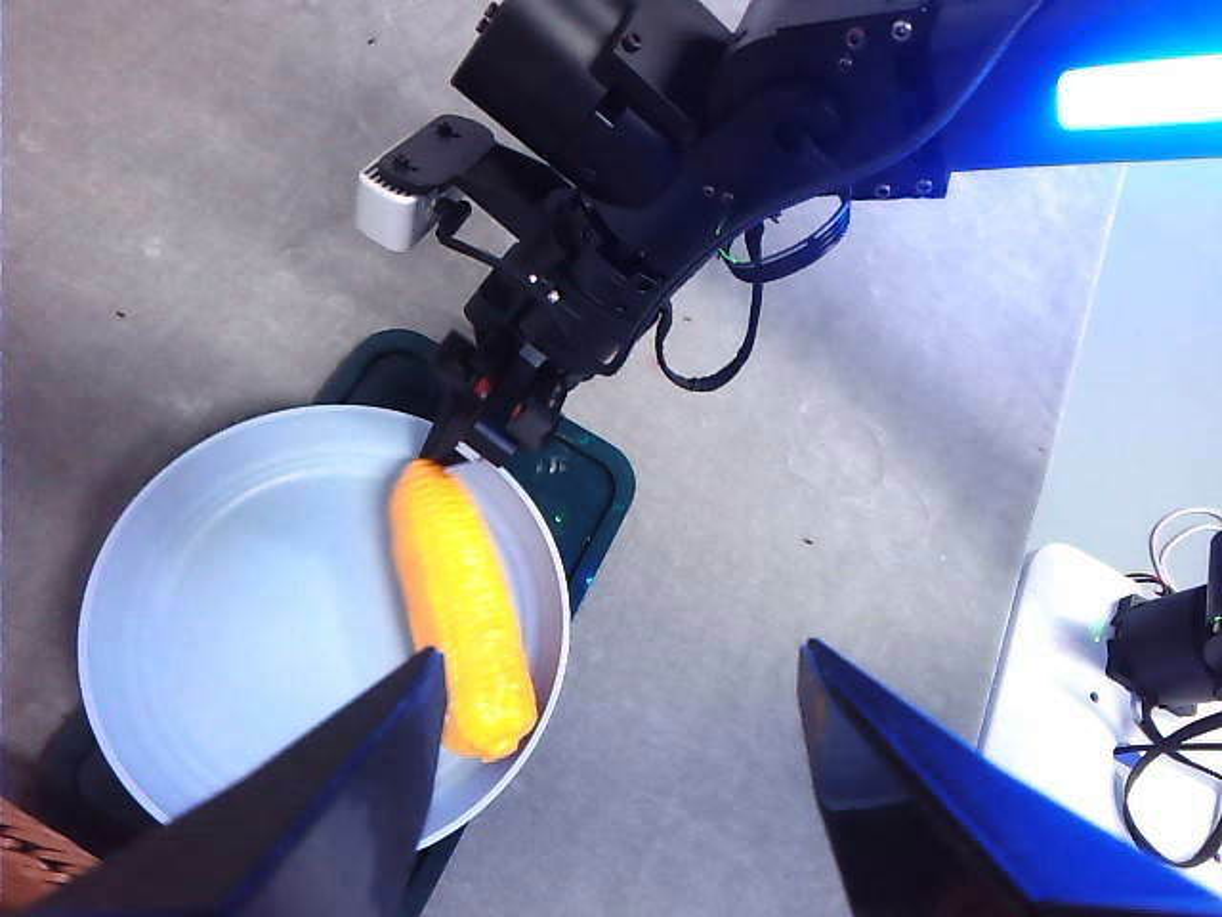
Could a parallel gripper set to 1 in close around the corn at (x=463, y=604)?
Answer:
no
